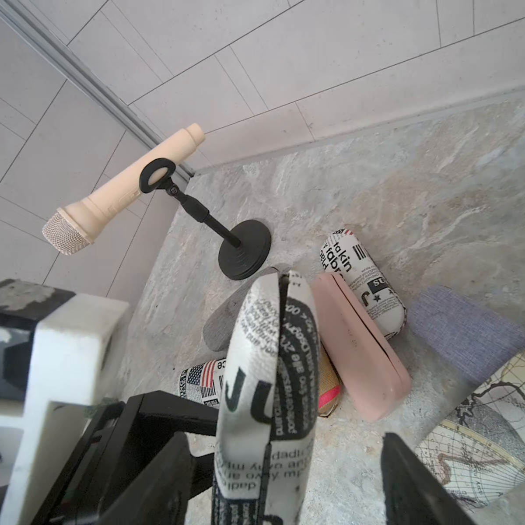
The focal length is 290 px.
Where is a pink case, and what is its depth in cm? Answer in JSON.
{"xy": [360, 346], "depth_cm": 31.5}
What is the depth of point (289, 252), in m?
0.51
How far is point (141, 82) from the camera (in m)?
0.60
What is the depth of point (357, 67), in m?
0.43
